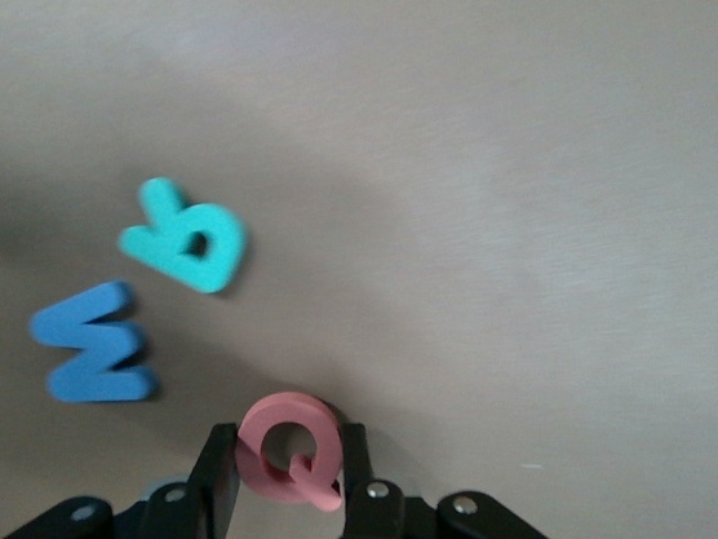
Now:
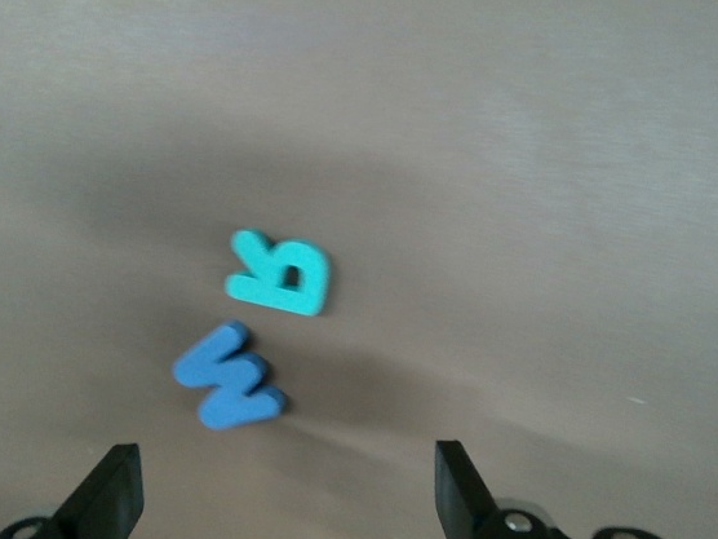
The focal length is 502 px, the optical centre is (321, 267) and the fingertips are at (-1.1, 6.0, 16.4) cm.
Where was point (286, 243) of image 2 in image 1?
[203, 205]
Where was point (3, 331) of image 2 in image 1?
out of view
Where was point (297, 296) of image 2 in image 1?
[199, 268]
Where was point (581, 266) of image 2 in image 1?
[507, 310]
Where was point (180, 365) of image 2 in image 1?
[39, 317]
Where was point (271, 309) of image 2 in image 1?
[165, 276]
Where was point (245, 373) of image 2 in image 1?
[115, 343]
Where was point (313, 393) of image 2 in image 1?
[188, 383]
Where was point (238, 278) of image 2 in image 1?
[136, 231]
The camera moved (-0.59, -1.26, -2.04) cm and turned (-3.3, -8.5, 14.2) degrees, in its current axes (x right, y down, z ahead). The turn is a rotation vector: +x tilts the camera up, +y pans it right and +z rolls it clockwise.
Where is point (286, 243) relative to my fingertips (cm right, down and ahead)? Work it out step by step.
In image 1: (203, 205)
Lens distortion: small
Without the rotation = (203, 205) rotated by (3.3, 8.5, -14.2) degrees = (263, 199)
Parallax in y = 199 - 243 = -44 px
Pixels from centre = 199 - 267 = -68 px
Depth = (focal length * move down - pixels from centre * move ahead) / parallax = (502 * (-1.26) - (-68) * (-2.04)) / (-44) = (-632.52 - 138.72) / (-44) = -771.24 / (-44) = 17.5 cm
Right of the camera = (x - centre x) * depth / focal length = (286 - 321) * 17.5 / 502 = -1.2 cm
Down from the camera = (y - centre y) * depth / focal length = (243 - 267) * 17.5 / 502 = -0.8 cm
Offset = (right, down, depth) - fingertips = (-1.2, -0.8, 17.5) - (-1.1, 6.0, 16.4) = (-0.1, -6.8, 1.1) cm
Would the fingertips close on that exact spot? no
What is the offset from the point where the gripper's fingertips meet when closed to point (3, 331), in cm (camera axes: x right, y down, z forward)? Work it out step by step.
In image 1: out of view, so can't triangulate
Depth ~ 20.6 cm
Right of the camera ~ -13.3 cm
Down from the camera ~ 2.7 cm
Offset = (right, down, depth) - fingertips = (-13.3, 2.7, 20.6) - (-1.1, 6.0, 16.4) = (-12.2, -3.3, 4.2) cm
Would the fingertips close on that exact spot? no
